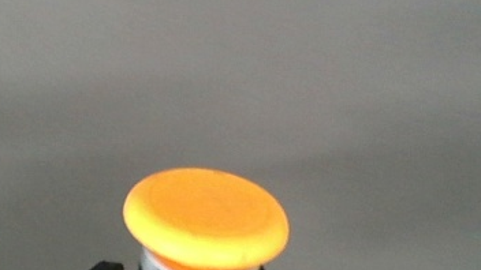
**Question:** Measure the width of the yellow button @ (205, 218) from the image. Roughly is fine.
**Answer:** A grasp on the yellow button @ (205, 218) requires a jaw opening of about 4 centimeters.

**Question:** From this vantage point, how far off is the yellow button @ (205, 218)? Roughly is fine.
**Answer:** The z-distance from the camera to the yellow button @ (205, 218) is 12 centimeters.

